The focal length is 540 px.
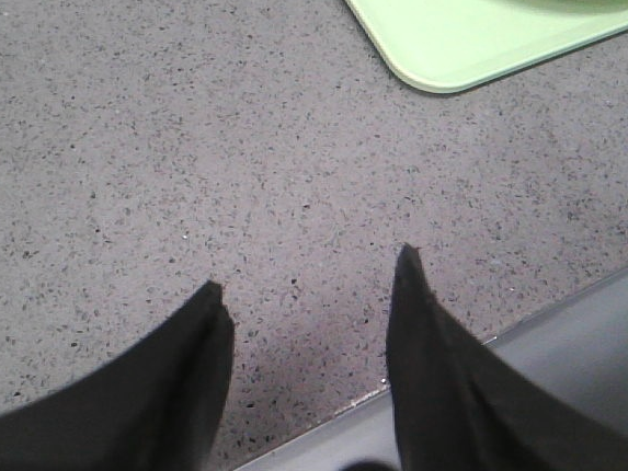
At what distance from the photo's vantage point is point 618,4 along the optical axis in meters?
0.35

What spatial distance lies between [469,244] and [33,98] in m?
0.25

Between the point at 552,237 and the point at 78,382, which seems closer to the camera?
the point at 78,382

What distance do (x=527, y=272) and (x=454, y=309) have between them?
0.148ft

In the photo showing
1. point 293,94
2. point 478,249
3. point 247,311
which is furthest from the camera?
point 293,94

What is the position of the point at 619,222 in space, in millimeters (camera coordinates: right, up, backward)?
(165, 7, -290)

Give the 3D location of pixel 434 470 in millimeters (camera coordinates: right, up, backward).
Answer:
(20, -38, -91)

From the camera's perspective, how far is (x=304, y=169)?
0.29m

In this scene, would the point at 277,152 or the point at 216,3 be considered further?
the point at 216,3

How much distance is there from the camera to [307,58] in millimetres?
322

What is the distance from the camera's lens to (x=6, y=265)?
0.26 metres

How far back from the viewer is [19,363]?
24.2 centimetres

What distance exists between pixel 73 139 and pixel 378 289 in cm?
18.0

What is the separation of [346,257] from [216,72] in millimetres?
137

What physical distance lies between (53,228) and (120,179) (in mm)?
40

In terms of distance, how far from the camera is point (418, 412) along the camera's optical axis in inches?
3.99

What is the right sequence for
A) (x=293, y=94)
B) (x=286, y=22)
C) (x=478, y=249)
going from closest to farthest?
(x=478, y=249) < (x=293, y=94) < (x=286, y=22)

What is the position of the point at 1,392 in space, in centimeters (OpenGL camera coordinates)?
(-13.3, -6.7, -23.7)

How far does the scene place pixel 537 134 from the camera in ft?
1.02

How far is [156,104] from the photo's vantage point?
0.30 metres

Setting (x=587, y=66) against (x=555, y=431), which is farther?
(x=587, y=66)

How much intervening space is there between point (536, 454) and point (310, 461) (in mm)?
182

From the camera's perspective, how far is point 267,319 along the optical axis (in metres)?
0.26
